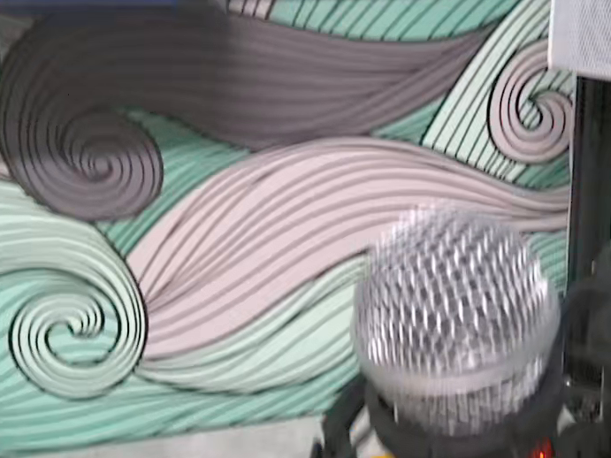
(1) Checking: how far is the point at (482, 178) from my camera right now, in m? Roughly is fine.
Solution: 0.55 meters
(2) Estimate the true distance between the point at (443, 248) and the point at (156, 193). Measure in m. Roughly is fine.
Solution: 0.44 meters
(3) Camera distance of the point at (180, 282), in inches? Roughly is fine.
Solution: 22 inches
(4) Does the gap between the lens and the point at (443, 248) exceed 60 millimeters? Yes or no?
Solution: yes
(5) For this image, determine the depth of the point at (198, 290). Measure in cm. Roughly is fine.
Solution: 56 centimeters
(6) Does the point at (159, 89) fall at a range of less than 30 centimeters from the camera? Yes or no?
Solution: no
